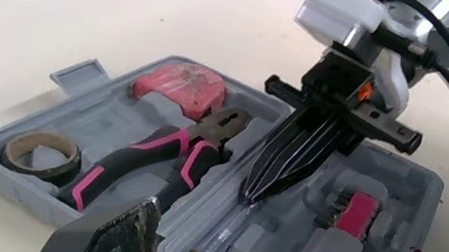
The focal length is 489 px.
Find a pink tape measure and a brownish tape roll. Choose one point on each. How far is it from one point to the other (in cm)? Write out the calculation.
Pink tape measure: pixel (179, 88), depth ≈ 35.3 cm
Brownish tape roll: pixel (43, 173), depth ≈ 25.4 cm
Offset in the image plane ≈ 7.8 cm
Depth offset = 35.3 - 25.4 = 9.9 cm
Total distance = √(offset in the image plane² + depth offset²) = √(7.8² + 9.9²) = 12.6 cm
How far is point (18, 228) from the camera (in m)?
0.237
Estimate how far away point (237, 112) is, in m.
0.350
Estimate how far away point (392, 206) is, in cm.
31.9
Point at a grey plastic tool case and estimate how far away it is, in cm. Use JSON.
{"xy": [397, 208], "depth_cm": 31.9}
